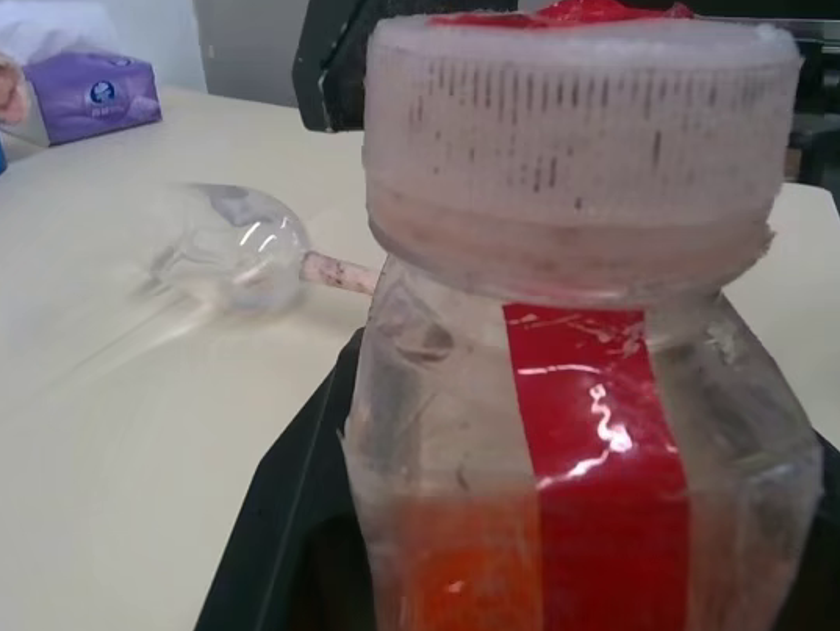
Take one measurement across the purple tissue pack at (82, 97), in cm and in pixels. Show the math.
Real size ≈ 8.3 cm
Edges: (74, 52), (90, 135)
Size in pixels = √((90 − 74)² + (135 − 52)²) = 85 px
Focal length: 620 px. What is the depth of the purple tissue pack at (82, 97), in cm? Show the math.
Distance from the camera = focal length × real size ÷ size in pixels = 620 × 8.3 ÷ 85 = 60.5 cm
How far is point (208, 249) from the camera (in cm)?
34.2
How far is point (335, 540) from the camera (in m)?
0.059
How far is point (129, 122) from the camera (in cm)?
64.8
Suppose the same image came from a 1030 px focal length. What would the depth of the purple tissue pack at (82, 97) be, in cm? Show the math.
Distance from the camera = focal length × real size ÷ size in pixels = 1030 × 8.3 ÷ 85 = 100.6 cm
